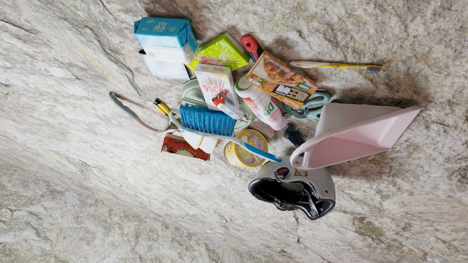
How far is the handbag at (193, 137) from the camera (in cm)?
104.9
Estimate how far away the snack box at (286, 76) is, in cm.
76.3
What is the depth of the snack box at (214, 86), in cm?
84.9
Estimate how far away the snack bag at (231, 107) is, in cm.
85.8
